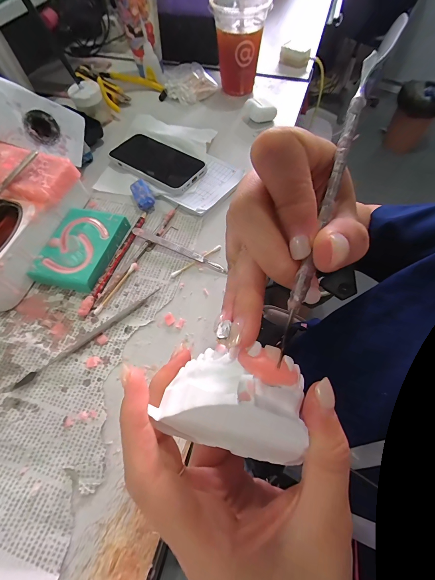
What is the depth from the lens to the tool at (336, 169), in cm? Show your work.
Edge pixels: (407, 13), (277, 365)
True size across the line of sight ≈ 16.9 cm
Apparent size = √((407 - 277)² + (365 - 13)²) = 375 px
Focal length ≈ 260 px
Distance = focal length × true size / apparent size = 260 × 16.9 / 375 = 11.7 cm
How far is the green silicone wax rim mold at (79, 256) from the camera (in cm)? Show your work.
Edge pixels: (105, 212), (55, 287)
True size across the line of sight ≈ 10.8 cm
Apparent size = √((105 - 55)² + (287 - 212)²) = 90 px
Distance = focal length × true size / apparent size = 260 × 10.8 / 90 = 31.2 cm
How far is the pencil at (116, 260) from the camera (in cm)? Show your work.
Edge pixels: (142, 213), (80, 317)
True size across the line of sight ≈ 14.5 cm
Apparent size = √((142 - 80)² + (317 - 213)²) = 121 px
Distance = focal length × true size / apparent size = 260 × 14.5 / 121 = 31.2 cm
